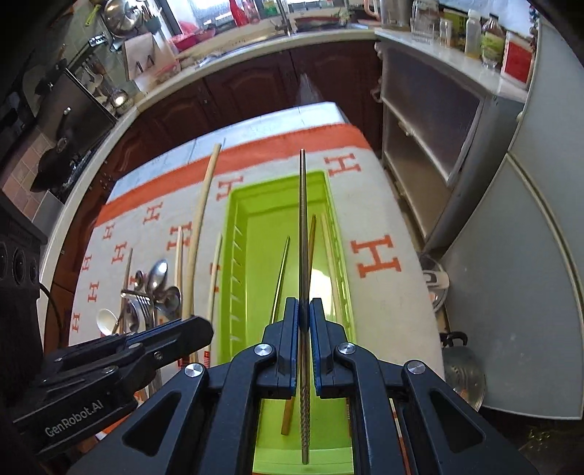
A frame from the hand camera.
How far is point (331, 128) from point (266, 105) in millimeters? No need to be exact. Reply in plain English.
Answer:
The real-world distance between point (331, 128) and point (266, 105) is approximately 667 millimeters.
At what distance from the camera does point (174, 295) appear in millimeters? No need to be exact. Reply in plain English.
Answer:
In this image, the depth of point (174, 295) is roughly 240 millimeters.
What's nearer the camera in this picture, point (266, 105) or point (331, 128)? Reply in plain English.
Answer:
Looking at point (266, 105) and point (331, 128), what sits nearer the lens is point (331, 128).
What's the camera depth reading for point (337, 401) in millimeters? No need to be exact. Reply in plain English.
Answer:
The camera is separated from point (337, 401) by 173 millimeters.
Find the distance between point (220, 431) and the camera. Report lengths in millimeters. No need to be exact. Reply in plain English.
Answer:
Point (220, 431) lies at roughly 42 millimeters from the camera.
What's the depth of point (479, 272) in this frame in millimeters? No need to be exact. Reply in plain English.
Answer:
The photo places point (479, 272) at a depth of 476 millimeters.
Length of the straight line joining point (323, 348) and point (220, 431) in millimeters? No need to be exact. Reply in plain English.
Answer:
A straight line from point (323, 348) to point (220, 431) would be 51 millimeters long.
